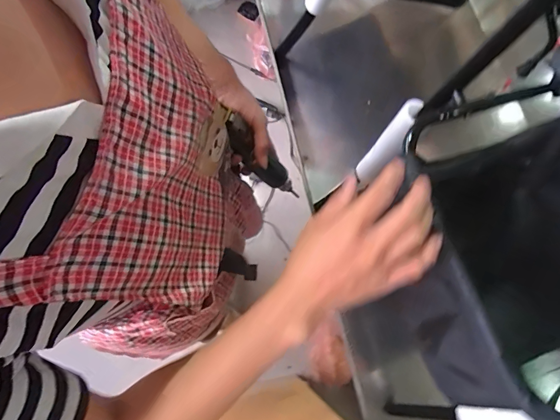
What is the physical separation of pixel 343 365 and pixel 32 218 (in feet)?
3.97

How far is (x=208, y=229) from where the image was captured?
356 mm

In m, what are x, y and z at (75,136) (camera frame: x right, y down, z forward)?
(-0.116, -0.042, 0.210)

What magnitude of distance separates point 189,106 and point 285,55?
1.911 ft

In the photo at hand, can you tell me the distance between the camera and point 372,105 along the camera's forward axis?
2.605 ft

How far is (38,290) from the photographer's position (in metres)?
0.21

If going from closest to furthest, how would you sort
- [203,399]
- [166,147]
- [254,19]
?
[166,147] < [203,399] < [254,19]

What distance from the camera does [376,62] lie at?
0.82 m

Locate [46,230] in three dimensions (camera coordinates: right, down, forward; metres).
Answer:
(-0.132, 0.012, 0.210)

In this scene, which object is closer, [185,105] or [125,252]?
[125,252]

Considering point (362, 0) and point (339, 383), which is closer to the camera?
point (362, 0)

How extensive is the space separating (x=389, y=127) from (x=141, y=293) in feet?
1.23

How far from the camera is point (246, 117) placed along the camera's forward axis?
0.47 meters

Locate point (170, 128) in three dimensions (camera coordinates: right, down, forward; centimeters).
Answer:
(-8.4, -6.2, 28.3)

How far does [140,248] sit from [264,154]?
0.25 meters

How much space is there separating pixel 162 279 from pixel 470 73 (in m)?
0.38

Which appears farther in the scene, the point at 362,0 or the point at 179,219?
the point at 362,0

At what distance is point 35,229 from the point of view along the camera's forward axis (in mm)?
205

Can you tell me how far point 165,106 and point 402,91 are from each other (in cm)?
64.0

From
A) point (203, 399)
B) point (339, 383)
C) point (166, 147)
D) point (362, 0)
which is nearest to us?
point (166, 147)

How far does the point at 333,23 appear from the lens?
0.91 meters

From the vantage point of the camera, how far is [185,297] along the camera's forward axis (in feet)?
1.03

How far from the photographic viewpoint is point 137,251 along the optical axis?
10.45 inches
